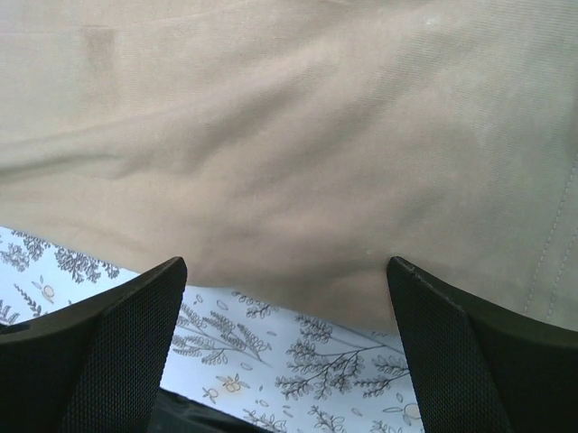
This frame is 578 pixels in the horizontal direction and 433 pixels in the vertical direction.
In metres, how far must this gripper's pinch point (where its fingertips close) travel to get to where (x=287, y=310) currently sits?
0.035

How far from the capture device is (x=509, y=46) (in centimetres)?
12.2

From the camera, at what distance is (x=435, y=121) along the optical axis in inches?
5.27

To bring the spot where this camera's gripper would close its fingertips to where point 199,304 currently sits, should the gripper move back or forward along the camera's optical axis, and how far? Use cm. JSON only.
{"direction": "forward", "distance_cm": 3.8}

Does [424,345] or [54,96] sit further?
[54,96]

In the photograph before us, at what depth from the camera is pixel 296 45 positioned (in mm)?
141

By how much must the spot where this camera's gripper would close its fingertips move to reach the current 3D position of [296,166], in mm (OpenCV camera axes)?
(5, -42, 4)

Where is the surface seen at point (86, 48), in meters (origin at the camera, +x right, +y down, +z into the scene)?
(-0.097, -0.082, 0.167)

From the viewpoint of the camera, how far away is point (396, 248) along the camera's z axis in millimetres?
149

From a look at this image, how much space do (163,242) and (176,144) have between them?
0.051m

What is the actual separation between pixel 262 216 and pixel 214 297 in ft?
0.174

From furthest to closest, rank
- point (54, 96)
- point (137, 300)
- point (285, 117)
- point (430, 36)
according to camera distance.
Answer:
point (54, 96) > point (285, 117) > point (430, 36) > point (137, 300)

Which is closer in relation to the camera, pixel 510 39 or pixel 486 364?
pixel 486 364

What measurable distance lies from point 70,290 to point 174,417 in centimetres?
9.9

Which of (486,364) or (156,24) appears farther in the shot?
(156,24)

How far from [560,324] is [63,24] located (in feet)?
0.839

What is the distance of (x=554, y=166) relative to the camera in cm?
12.7

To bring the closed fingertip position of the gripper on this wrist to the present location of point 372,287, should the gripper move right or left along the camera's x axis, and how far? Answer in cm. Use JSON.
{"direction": "right", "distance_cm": 3.9}

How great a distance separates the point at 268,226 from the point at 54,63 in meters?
0.135

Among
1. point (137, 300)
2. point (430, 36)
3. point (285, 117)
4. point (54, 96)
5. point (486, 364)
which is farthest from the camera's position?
point (54, 96)

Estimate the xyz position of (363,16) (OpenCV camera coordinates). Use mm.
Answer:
(28, -76, 132)

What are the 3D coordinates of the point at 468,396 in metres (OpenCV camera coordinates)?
(0.042, 0.042, 0.083)

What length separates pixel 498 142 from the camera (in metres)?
0.130

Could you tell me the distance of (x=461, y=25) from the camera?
0.406 ft

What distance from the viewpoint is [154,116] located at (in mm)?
164

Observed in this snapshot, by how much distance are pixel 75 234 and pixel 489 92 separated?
0.698 ft

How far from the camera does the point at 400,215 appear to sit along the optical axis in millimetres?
146
